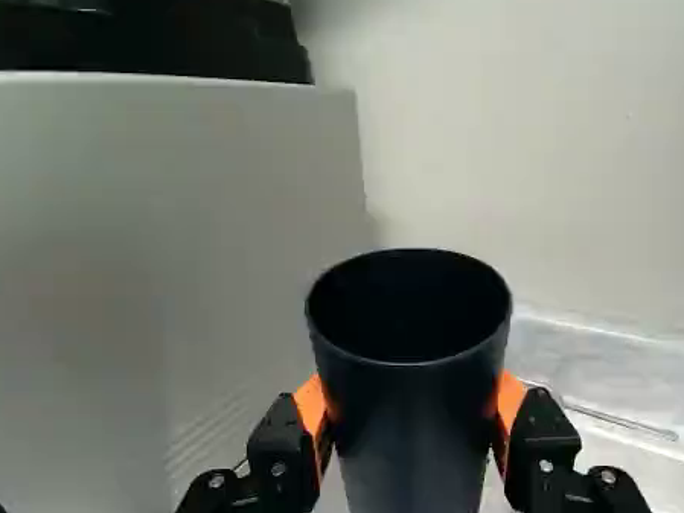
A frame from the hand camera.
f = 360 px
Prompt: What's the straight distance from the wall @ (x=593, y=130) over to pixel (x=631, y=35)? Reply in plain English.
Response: The actual distance between the wall @ (x=593, y=130) and pixel (x=631, y=35) is close to 7 centimetres.

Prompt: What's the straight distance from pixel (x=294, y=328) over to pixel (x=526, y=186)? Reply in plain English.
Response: The actual distance between pixel (x=294, y=328) and pixel (x=526, y=186) is close to 27 centimetres.

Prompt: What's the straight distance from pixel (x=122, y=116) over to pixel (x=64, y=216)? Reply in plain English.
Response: The actual distance between pixel (x=122, y=116) and pixel (x=64, y=216) is close to 6 centimetres.

